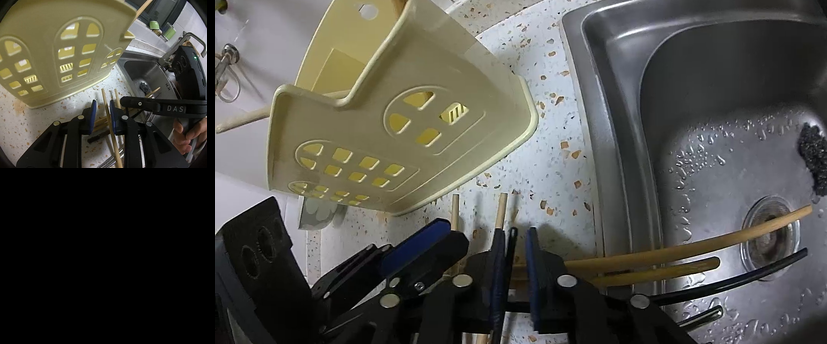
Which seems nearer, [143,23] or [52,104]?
[52,104]

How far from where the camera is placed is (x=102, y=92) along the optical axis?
14.1 cm

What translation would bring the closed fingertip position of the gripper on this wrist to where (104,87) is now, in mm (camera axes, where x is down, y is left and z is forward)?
(-28, -6, 36)

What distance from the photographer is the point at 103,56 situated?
0.096m

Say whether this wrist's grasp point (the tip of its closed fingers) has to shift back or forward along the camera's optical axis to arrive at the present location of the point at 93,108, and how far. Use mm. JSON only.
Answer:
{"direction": "back", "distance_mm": 34}

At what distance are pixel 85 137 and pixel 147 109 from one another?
0.102 meters

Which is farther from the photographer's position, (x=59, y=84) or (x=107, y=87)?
(x=107, y=87)

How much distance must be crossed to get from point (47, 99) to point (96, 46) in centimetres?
10.1

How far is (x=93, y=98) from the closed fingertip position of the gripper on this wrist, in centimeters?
2.4

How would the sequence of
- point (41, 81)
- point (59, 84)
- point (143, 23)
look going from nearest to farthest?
point (41, 81), point (59, 84), point (143, 23)

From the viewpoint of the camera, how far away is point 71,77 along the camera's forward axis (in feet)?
0.307

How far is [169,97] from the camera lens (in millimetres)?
369

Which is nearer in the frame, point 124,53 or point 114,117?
point 114,117

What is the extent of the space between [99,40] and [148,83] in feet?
1.795

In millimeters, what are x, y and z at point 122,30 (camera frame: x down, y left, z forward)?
(-56, -22, 69)

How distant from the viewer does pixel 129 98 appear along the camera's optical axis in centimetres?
12.6

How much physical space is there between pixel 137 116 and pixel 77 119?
136mm

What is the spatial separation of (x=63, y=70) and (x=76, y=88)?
0.057 m

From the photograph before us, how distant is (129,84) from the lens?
18.7cm

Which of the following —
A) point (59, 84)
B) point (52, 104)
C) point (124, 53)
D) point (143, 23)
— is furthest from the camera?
point (143, 23)

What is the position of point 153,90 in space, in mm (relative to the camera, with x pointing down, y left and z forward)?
(45, -362, 476)

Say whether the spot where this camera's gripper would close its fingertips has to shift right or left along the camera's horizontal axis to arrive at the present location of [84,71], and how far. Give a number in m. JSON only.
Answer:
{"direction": "left", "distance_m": 0.022}

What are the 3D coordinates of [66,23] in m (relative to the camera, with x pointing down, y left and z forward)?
(-0.037, 0.022, 0.035)

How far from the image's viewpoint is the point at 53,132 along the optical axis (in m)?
0.053

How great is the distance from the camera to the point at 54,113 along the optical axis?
0.108 meters

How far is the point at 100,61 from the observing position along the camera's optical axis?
0.335 feet
